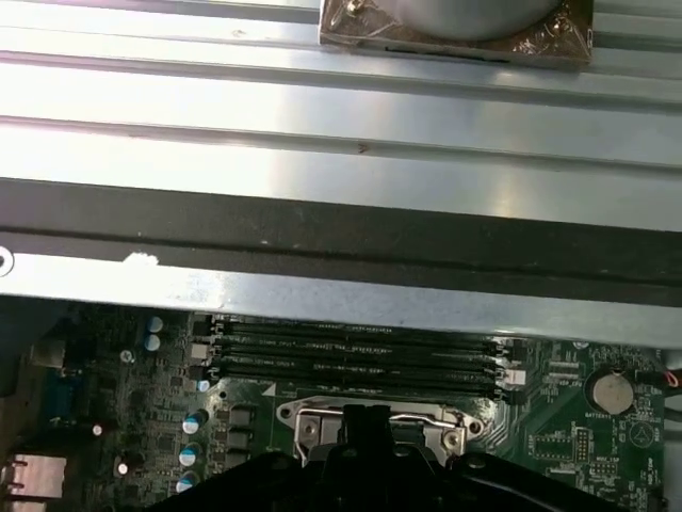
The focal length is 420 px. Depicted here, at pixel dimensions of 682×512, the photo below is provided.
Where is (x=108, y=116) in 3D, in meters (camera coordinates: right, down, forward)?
(-0.135, -0.084, 0.246)

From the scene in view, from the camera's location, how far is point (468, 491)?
0.334 ft

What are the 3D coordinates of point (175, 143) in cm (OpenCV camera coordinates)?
(-9.5, -6.9, 24.6)

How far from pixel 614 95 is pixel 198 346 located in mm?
273

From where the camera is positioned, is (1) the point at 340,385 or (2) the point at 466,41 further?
(2) the point at 466,41

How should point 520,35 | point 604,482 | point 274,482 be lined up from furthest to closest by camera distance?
1. point 520,35
2. point 604,482
3. point 274,482

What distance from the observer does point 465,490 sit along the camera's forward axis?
0.336ft

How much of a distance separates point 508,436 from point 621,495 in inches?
2.46

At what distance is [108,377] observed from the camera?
0.21m

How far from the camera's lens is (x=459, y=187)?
24.6 cm

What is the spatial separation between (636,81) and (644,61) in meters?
0.01

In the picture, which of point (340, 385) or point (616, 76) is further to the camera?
point (616, 76)

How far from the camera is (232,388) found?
210 mm

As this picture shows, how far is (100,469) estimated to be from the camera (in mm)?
205

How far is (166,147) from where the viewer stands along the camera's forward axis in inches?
9.69

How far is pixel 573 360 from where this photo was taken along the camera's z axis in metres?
0.21

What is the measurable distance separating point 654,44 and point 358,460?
299 mm
